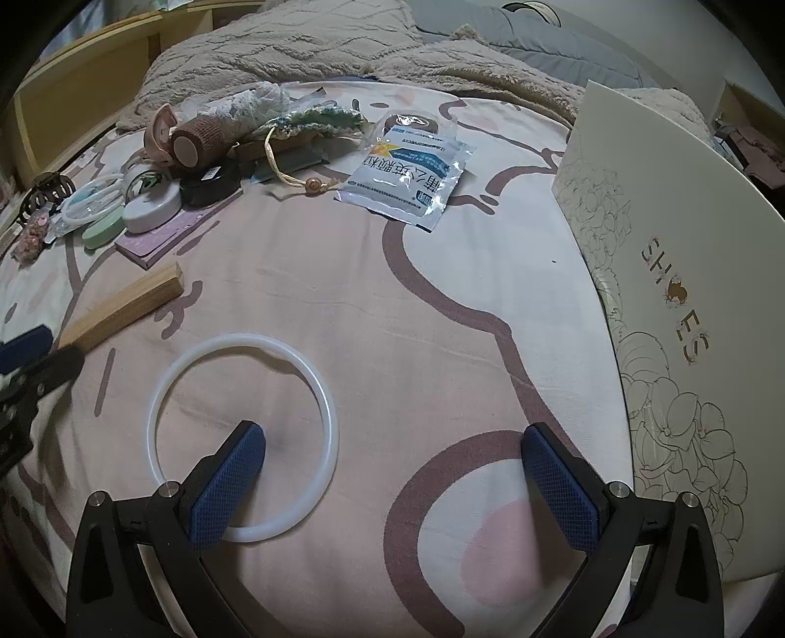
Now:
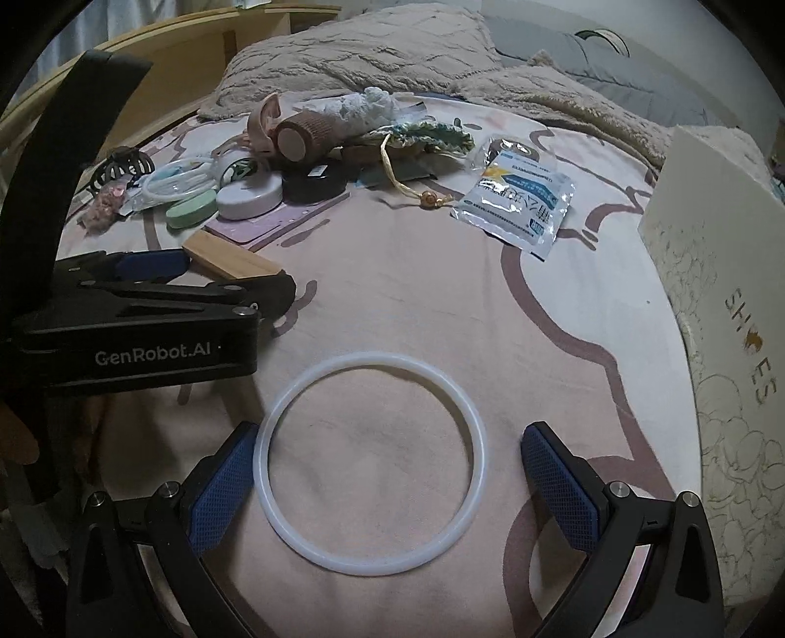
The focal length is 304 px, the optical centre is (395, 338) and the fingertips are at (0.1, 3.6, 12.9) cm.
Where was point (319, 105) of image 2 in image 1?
[212, 107]
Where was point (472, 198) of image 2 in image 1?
[356, 178]
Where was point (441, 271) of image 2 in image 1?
[316, 256]
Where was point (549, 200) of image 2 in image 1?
[440, 170]
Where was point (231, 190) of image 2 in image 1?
[134, 205]
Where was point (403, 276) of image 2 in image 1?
[279, 266]
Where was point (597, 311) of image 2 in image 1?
[492, 277]
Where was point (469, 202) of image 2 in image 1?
[353, 183]
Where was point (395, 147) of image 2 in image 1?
[280, 139]
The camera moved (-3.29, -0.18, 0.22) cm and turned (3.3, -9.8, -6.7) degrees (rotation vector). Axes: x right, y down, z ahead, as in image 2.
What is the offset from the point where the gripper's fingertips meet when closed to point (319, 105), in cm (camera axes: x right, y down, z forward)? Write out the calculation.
Same point in image 1: (212, 107)
Lens distortion: too large to triangulate
Depth ≈ 18.0 cm
Right of the camera ≈ -5.9 cm
Down from the camera ≈ -18.2 cm
From the fingertips = (right, down, depth) − fingertips = (-5.9, -18.2, 18.0) − (0.1, 3.6, 12.9) = (-6.0, -21.8, 5.1) cm
Between the fingers? no
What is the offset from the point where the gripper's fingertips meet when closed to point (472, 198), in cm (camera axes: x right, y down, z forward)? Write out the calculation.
Same point in image 1: (356, 178)
Lens distortion: too large to triangulate
Depth ≈ 17.9 cm
Right of the camera ≈ 5.0 cm
Down from the camera ≈ -9.1 cm
From the fingertips = (right, down, depth) − fingertips = (5.0, -9.1, 17.9) − (0.1, 3.6, 12.9) = (4.9, -12.7, 5.0) cm
Between the fingers? no
